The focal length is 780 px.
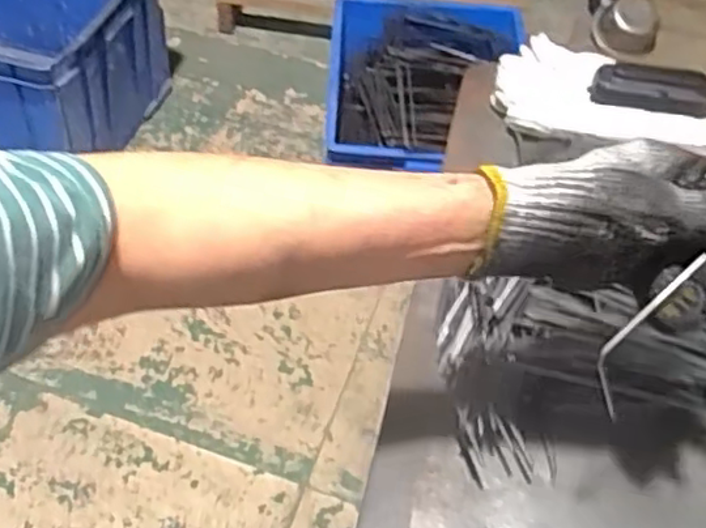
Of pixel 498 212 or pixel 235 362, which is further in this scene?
pixel 235 362

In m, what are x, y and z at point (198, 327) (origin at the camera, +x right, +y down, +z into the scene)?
(-0.282, 0.116, 1.405)

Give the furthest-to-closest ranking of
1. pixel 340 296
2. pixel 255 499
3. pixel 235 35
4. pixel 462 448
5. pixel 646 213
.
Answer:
pixel 235 35
pixel 340 296
pixel 255 499
pixel 462 448
pixel 646 213

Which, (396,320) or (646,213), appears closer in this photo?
(646,213)

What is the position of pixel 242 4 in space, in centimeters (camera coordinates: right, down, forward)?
(-28.1, -65.6, 198.0)

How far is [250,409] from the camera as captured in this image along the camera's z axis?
1.315 meters

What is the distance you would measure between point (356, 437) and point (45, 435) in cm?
51.3

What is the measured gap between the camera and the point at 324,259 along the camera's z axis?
0.382 m

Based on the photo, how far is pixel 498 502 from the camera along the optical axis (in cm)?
48.7

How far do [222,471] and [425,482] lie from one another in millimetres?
807

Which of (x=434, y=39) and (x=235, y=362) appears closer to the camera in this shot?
(x=235, y=362)

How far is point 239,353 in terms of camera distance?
1.381 m

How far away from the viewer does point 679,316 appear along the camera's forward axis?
0.397 meters

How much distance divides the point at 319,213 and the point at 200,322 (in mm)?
1076

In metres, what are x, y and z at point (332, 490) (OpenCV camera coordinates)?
(-0.033, 0.358, 1.231)

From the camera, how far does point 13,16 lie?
1821 mm

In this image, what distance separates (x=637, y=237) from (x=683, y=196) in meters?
0.030

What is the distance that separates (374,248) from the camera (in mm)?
382

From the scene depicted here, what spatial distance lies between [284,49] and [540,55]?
4.358 ft

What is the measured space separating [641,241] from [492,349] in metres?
0.168

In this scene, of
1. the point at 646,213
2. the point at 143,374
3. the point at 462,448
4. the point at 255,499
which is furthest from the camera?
the point at 143,374

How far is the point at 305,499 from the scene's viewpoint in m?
1.218

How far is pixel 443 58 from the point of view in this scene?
1.763 m
